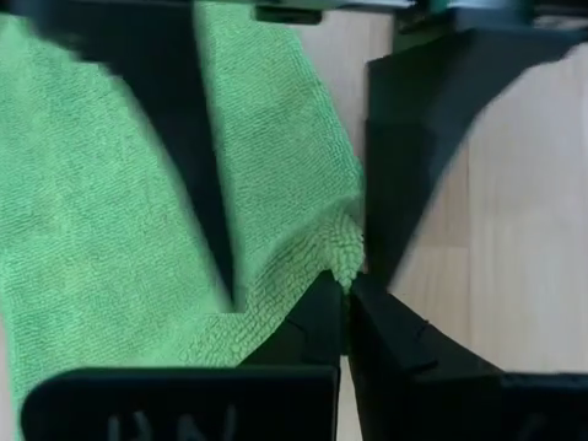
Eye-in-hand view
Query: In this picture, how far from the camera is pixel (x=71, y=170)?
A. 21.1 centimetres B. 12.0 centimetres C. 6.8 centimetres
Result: A
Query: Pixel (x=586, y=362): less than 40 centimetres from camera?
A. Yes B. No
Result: A
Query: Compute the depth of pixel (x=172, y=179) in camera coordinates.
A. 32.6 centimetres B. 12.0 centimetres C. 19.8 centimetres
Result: C
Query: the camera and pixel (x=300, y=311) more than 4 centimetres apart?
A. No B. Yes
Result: B
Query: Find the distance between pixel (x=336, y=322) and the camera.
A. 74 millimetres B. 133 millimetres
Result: A
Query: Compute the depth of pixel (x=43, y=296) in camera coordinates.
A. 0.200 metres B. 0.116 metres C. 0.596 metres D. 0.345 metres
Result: A
